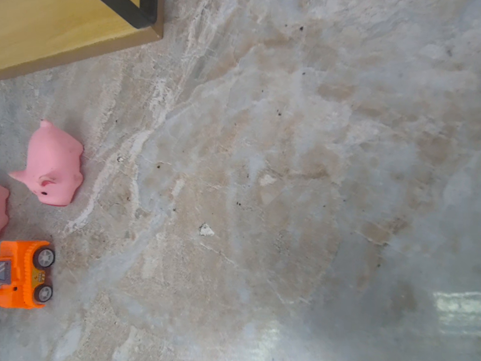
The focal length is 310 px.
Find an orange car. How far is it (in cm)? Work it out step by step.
Location: (15, 270)
Opposite edges: (18, 241), (18, 307)
Apparent span = 307 - 241 = 66 px
Physical span ≈ 4.1 cm
Depth = focal length · physical span / apparent span = 310 · 4.1 / 66 = 19.3 cm
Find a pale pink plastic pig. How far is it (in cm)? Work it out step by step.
Location: (52, 177)
Opposite edges: (36, 194), (70, 136)
Apparent span = √((70 - 36)² + (194 - 136)²) = 67 px
Physical span ≈ 4.0 cm
Depth = focal length · physical span / apparent span = 310 · 4.0 / 67 = 18.5 cm
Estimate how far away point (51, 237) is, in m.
0.22
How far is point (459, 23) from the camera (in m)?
0.13
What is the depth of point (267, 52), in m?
0.16
